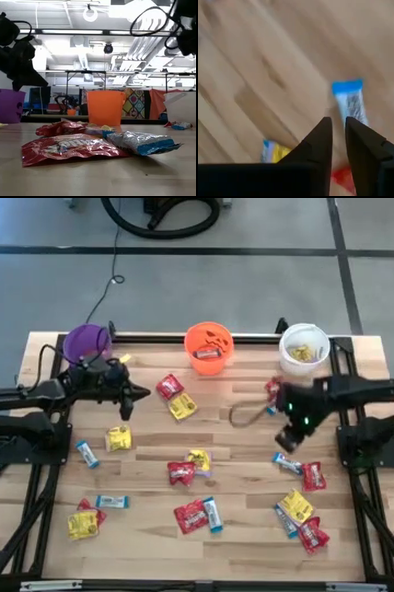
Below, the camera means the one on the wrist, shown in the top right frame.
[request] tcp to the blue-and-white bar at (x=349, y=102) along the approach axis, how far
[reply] 9.1 centimeters or so.
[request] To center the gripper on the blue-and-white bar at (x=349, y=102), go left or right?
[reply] It's right for the blue-and-white bar at (x=349, y=102).
